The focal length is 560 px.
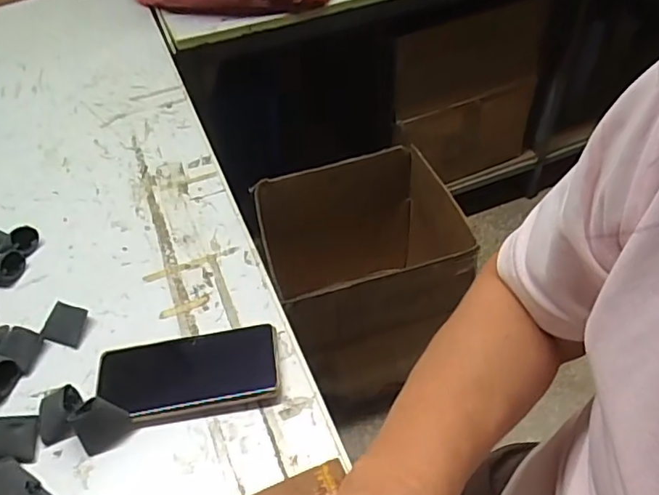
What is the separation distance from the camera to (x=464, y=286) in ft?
3.44

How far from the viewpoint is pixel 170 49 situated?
2.914 feet

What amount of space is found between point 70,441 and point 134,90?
526 mm

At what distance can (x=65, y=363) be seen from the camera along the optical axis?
20.80 inches

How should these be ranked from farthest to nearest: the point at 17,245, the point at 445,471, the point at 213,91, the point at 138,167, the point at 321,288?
1. the point at 321,288
2. the point at 213,91
3. the point at 138,167
4. the point at 17,245
5. the point at 445,471

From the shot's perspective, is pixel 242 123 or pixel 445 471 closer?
pixel 445 471

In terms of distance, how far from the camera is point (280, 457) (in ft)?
1.48

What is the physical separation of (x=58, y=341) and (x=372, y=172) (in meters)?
0.79

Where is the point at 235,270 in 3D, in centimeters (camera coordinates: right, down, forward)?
(-9.9, 2.4, 58.7)

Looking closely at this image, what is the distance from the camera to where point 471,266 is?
102.4 centimetres

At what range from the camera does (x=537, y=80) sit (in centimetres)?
136.5

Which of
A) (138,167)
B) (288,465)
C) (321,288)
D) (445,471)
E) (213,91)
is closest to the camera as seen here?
(445,471)

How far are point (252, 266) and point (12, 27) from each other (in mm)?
701

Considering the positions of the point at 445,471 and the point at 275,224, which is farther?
the point at 275,224

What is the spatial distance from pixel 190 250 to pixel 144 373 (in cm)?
15.4

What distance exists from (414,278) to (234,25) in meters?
0.53

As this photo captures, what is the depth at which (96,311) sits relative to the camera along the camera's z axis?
0.56m

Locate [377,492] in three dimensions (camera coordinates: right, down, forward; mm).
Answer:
(20, 105, 239)

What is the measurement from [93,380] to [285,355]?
0.570 feet

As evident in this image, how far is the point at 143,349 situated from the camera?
1.704ft

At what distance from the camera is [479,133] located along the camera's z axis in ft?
4.58

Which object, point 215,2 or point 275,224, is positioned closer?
point 215,2

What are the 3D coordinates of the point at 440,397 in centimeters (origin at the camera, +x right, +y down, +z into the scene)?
(5.9, 8.0, 29.7)
